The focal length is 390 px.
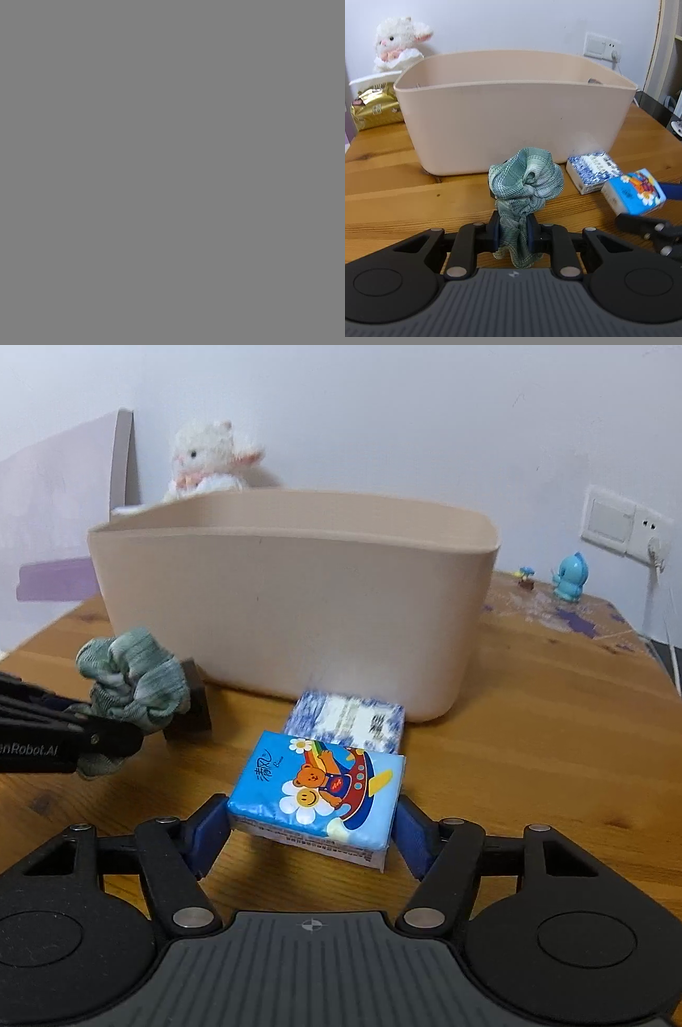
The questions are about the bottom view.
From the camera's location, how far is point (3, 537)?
650 millimetres

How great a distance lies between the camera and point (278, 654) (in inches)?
9.21

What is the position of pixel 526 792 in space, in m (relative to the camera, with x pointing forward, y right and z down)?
(0.207, 0.110, 0.060)

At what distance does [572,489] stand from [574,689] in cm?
37.9

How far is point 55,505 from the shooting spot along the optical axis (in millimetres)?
590

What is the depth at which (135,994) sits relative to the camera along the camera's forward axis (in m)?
0.033

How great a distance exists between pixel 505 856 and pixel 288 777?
0.078m

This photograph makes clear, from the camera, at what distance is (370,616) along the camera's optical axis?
202 mm

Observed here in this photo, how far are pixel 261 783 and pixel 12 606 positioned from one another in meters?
1.034

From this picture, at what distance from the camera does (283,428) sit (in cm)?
52.6

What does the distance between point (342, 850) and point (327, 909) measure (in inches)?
1.92

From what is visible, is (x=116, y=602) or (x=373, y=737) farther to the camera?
(x=116, y=602)

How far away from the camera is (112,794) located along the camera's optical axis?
0.627ft

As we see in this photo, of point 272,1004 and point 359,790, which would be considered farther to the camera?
point 359,790

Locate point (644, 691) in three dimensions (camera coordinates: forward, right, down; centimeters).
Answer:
(31.0, 31.0, -0.1)

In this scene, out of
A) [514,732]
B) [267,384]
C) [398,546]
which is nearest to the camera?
[398,546]

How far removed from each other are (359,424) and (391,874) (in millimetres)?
592

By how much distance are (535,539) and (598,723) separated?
387 mm

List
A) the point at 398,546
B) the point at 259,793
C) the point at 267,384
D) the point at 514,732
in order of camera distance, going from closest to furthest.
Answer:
the point at 259,793 < the point at 398,546 < the point at 514,732 < the point at 267,384

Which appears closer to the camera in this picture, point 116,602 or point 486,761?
point 486,761

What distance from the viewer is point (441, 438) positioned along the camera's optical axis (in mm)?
487

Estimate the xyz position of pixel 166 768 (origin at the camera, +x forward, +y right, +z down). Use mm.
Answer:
(211, -103, 48)

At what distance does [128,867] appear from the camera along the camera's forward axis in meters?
0.081
